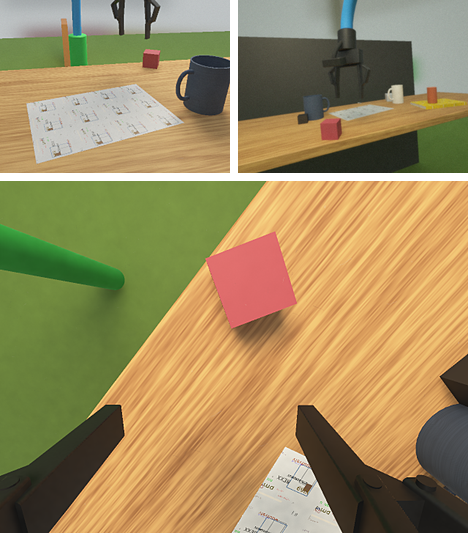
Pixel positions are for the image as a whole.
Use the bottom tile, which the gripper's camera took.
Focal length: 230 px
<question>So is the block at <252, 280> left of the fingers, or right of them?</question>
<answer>Right</answer>
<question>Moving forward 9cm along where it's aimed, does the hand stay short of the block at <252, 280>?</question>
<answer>No</answer>
